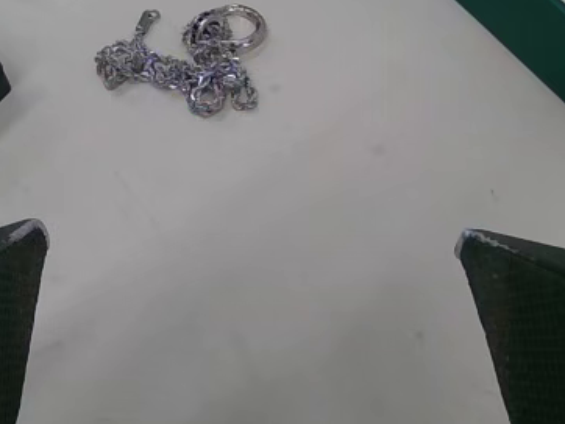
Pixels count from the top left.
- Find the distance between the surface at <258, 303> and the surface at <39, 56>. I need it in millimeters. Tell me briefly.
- About 107 millimeters, straight-line.
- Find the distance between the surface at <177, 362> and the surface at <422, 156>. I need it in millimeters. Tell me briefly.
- About 87 millimeters, straight-line.
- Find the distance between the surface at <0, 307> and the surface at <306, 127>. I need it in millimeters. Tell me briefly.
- About 116 millimeters, straight-line.
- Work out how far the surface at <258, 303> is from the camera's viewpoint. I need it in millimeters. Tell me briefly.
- About 151 millimeters from the camera.
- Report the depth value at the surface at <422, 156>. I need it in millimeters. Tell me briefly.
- 175 millimeters.
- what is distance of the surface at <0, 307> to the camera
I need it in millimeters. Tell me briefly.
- 77 millimeters or so.
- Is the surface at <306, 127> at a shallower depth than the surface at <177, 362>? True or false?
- false
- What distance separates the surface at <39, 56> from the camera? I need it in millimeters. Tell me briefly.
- Maybe 186 millimeters.
